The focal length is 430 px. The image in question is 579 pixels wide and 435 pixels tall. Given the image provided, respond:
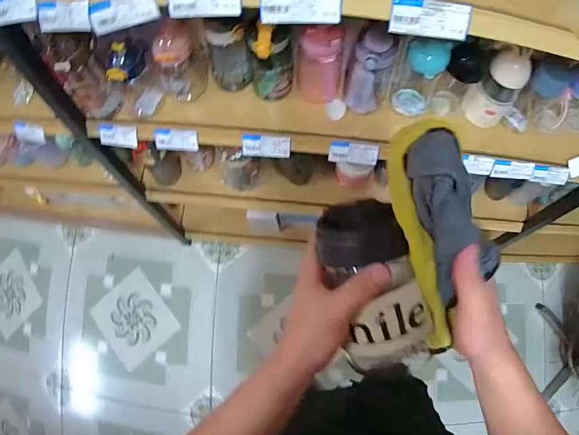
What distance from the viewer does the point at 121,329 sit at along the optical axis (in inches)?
52.81

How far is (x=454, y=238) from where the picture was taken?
0.895 feet

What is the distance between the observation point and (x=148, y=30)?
58.2 cm

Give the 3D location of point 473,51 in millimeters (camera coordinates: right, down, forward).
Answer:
(259, -244, 549)

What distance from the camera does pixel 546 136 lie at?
0.644 m

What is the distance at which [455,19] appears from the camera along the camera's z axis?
0.366 meters

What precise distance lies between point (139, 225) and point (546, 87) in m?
1.307

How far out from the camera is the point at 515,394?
300 millimetres

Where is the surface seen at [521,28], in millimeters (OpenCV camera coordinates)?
(250, -214, 395)

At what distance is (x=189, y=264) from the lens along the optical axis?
1418 mm

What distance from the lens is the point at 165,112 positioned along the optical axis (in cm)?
68.2

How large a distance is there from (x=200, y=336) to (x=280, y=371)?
1094 millimetres

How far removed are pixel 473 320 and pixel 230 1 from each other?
36.3cm

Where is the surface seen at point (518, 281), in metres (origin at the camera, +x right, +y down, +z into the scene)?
(0.789, 0.235, 1.335)

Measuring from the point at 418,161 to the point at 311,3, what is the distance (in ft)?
0.679

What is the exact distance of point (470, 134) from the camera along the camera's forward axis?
2.185 feet
